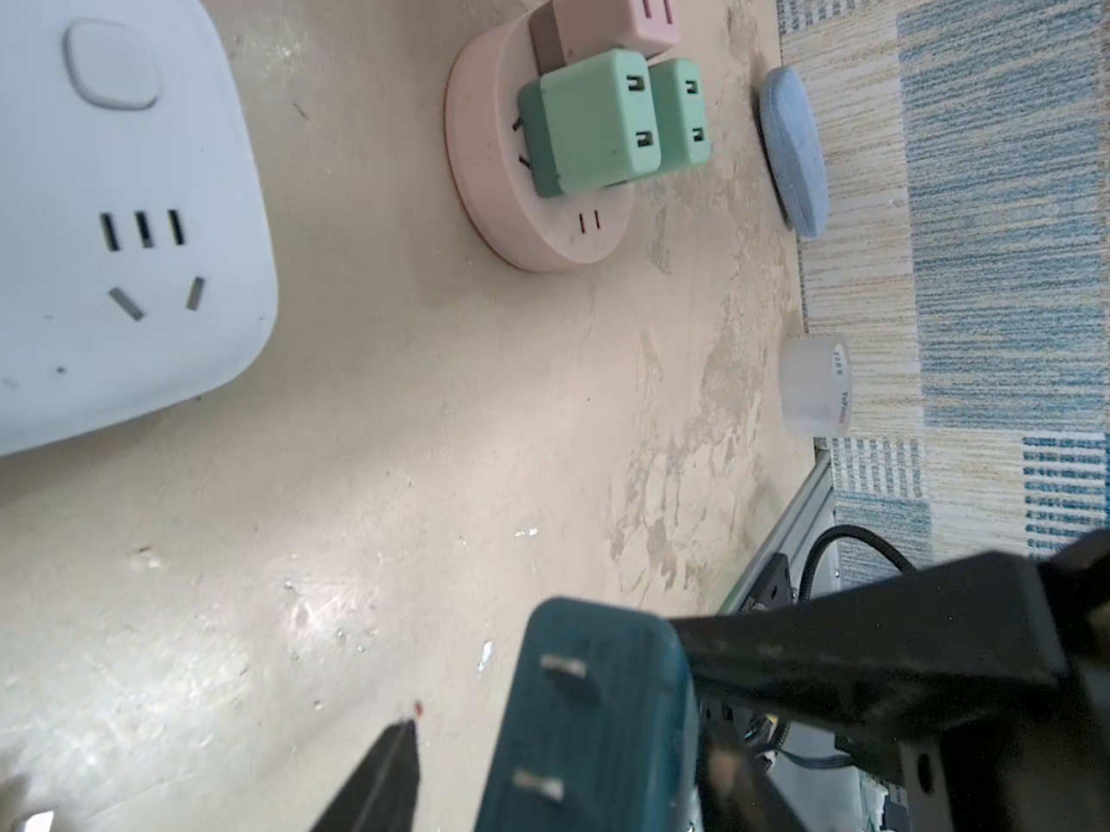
### Please say whether the teal plug located at [595, 95] appears left or right of the white square power strip located at [21, 278] in the photo.
right

### Someone wants to drag the round pink power strip located at [561, 231] to the white square power strip located at [21, 278]. Do they drag it right or left in the picture?
left

### To put the teal plug located at [595, 95] at the round pink power strip located at [561, 231], which way in the frame must it move? Answer with up or down.
down

### Seen from the camera, does the round pink power strip located at [561, 231] have to move closer or farther to get over to the white square power strip located at [21, 278]?
closer

### Does the teal plug located at [595, 95] have a width smaller than 9.3 cm?
yep

### Answer farther or closer: relative to the camera, which way must the teal plug located at [595, 95] move to reach the white square power strip located at [21, 278]?
closer

